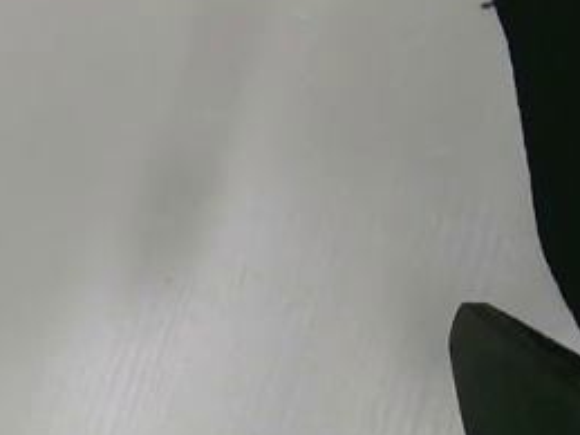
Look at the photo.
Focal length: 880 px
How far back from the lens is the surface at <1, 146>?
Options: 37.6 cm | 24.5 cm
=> 37.6 cm
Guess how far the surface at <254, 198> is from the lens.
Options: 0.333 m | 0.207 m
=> 0.333 m
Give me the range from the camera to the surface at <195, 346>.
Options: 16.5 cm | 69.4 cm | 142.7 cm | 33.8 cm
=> 33.8 cm
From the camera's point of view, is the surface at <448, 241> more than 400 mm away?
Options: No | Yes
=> No
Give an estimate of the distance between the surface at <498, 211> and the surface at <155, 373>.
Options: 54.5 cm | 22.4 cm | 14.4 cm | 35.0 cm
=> 14.4 cm
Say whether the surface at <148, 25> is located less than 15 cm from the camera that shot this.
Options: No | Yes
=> No
